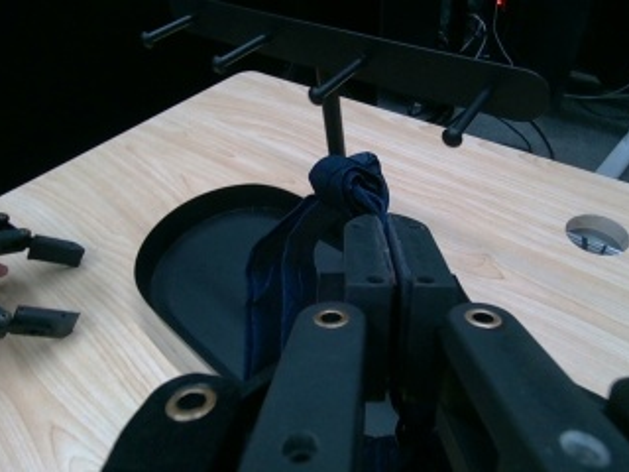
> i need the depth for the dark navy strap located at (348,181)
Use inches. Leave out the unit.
5.3
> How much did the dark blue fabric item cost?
Can't tell from the photo.
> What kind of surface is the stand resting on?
It is resting on a table with a light wood-grain top.
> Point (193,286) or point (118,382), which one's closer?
point (118,382)
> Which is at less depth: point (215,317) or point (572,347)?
point (572,347)
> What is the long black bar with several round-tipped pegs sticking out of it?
It is a rack for hanging things on.
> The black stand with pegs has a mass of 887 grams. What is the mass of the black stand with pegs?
The black stand with pegs has a mass of 887 grams.
